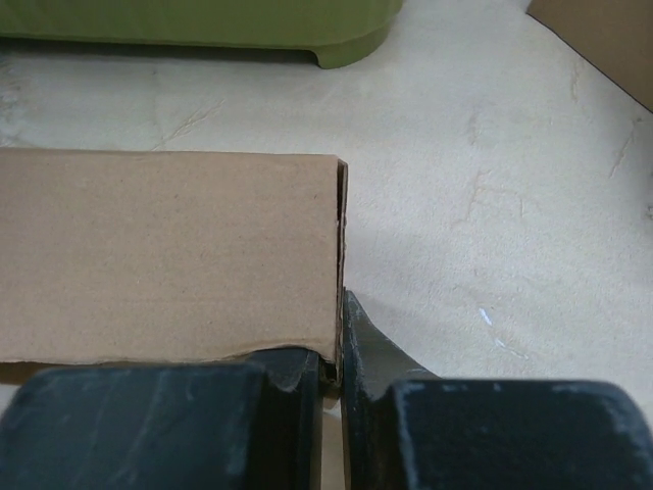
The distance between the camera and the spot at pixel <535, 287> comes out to 205 mm.
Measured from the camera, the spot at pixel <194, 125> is 239 mm away.
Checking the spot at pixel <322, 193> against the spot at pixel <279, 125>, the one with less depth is the spot at pixel <322, 193>.
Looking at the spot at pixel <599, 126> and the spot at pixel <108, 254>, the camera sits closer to the spot at pixel <108, 254>.
